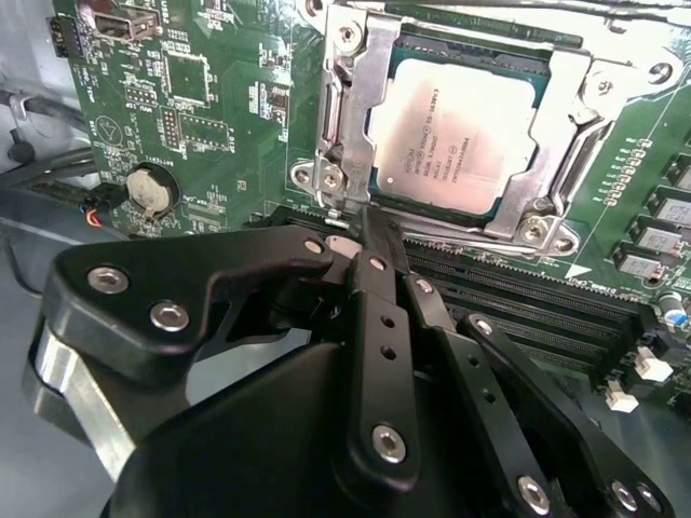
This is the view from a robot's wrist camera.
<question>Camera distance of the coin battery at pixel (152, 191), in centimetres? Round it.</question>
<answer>18 centimetres</answer>
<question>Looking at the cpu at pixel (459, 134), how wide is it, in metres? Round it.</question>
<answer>0.05 metres</answer>
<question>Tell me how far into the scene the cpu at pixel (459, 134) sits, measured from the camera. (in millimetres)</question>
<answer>126 millimetres</answer>
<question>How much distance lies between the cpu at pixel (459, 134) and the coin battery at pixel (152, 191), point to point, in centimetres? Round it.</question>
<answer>13 centimetres</answer>
